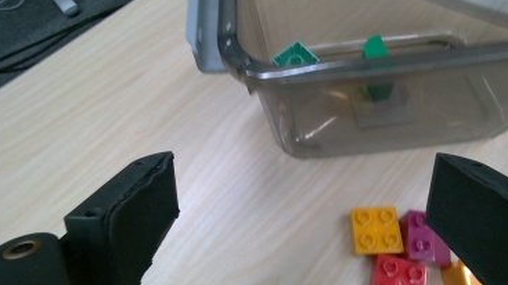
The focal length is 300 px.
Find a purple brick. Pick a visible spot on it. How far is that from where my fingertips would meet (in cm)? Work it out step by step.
Where the fingertips would meet: pixel (300, 172), depth ≈ 11.4 cm
Purple brick: pixel (427, 249), depth ≈ 19.0 cm
Ahead = object depth − fingertip depth = 19.0 − 11.4 = 7.6 cm
Right of the fingertips ≈ 8.7 cm
Down from the fingertips ≈ 5.5 cm
Total distance = √(ahead² + right² + down²) = √(7.6² + 8.7² + 5.5²) = 12.8 cm
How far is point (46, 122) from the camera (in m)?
0.31
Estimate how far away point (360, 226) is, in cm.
21.1
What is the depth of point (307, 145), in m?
0.23
